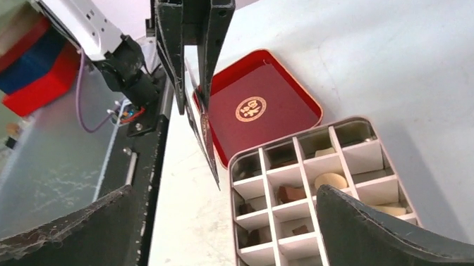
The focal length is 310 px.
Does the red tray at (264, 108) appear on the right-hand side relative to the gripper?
Yes.
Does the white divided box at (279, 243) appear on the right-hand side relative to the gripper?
Yes.
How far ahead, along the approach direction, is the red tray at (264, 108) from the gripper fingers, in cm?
30.5 cm.
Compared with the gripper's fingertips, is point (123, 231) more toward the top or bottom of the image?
Bottom.
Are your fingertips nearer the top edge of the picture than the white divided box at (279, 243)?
Yes.
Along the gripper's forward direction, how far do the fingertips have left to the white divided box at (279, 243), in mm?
50 mm.
